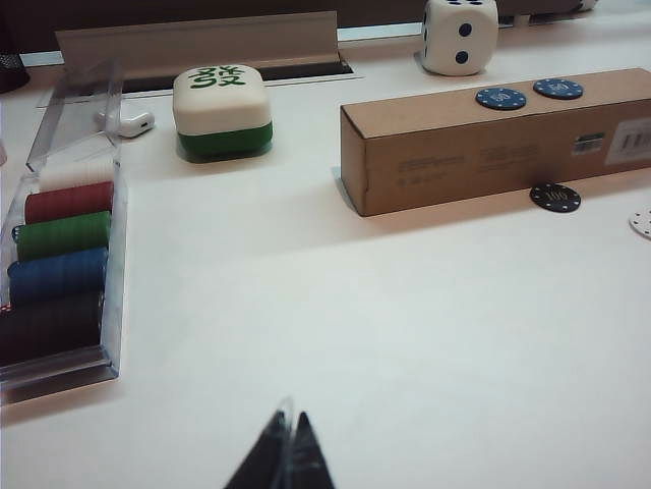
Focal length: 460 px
- I need to line up with the black poker chip. How far sideways? Tell me briefly.
- 18.7cm right to line up with the black poker chip.
- How far does the arm still need to advance before the fingertips are even with the black poker chip? Answer in a sentence.
- I'd say 28.8cm.
- How far would the fingers have to move in a straight line to touch the green-and-white mahjong block? Answer in a sentence.
- I'd put it at 36.1cm.
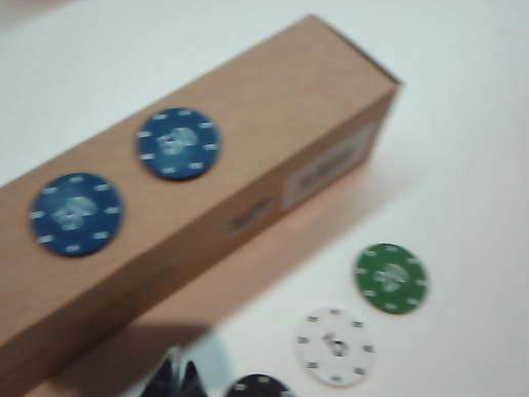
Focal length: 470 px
- I need to line up with the white chip at pixel 333,345. How far sideways? Reply in plain English.
- 6.6cm right to line up with the white chip at pixel 333,345.
- How far does the arm still need to advance before the fingertips are even with the long brown rectangular box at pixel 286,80? Answer in a sentence.
- I'd say 16.7cm.
- How far would the fingers have to move in a straight line to touch the green chip at pixel 390,276? Answer in a sentence.
- I'd put it at 18.9cm.
